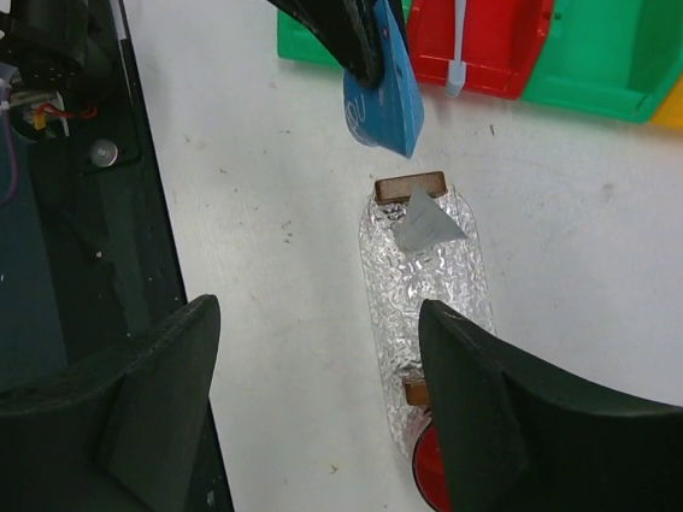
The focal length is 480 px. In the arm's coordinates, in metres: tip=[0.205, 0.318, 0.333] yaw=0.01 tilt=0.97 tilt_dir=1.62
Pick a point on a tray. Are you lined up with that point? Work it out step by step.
Tray: pixel (395, 294)
Spot straight below the gripper: (339, 301)
Offset right in the image: about 0.055 m
Offset up in the image: about 0.007 m
Image right, in the arm's axes = (cos(yaw), sin(yaw)) = (cos(0.01), sin(0.01)) = (1.000, 0.010)
Image up, in the arm's axes = (-sin(yaw), cos(yaw)) = (-0.010, 1.000)
Move = offset right * image right + offset up * image up = 0.055 * (1.000, 0.010) + 0.007 * (-0.010, 1.000) = (0.055, 0.008) m
Goal = tip + move = (0.205, 0.318) + (0.055, 0.008) = (0.260, 0.326) m
Distance to move = sqrt(0.055^2 + 0.008^2) = 0.056 m
Lined up (within 0.02 m)? 0.056 >= 0.02, so no
